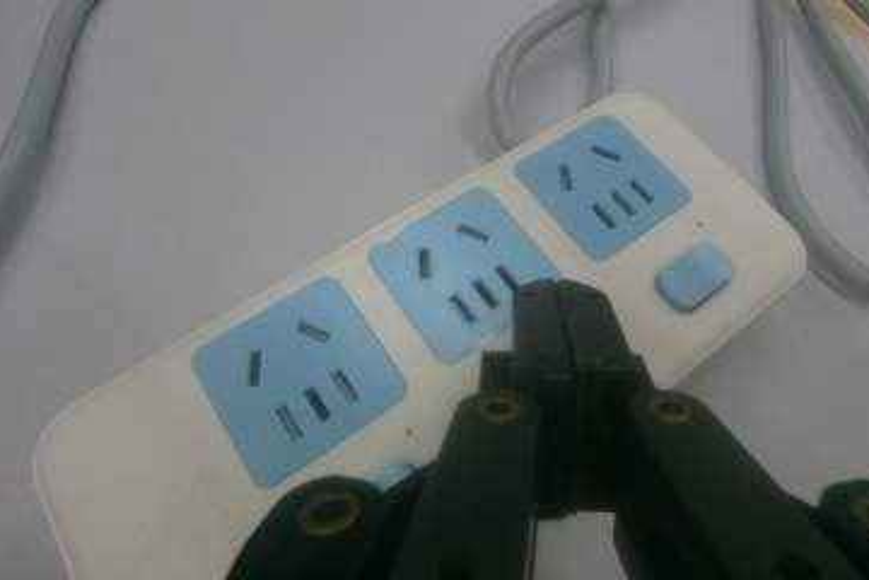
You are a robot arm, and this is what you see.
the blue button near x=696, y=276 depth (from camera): 12.2cm
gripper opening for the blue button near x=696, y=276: 1.2cm
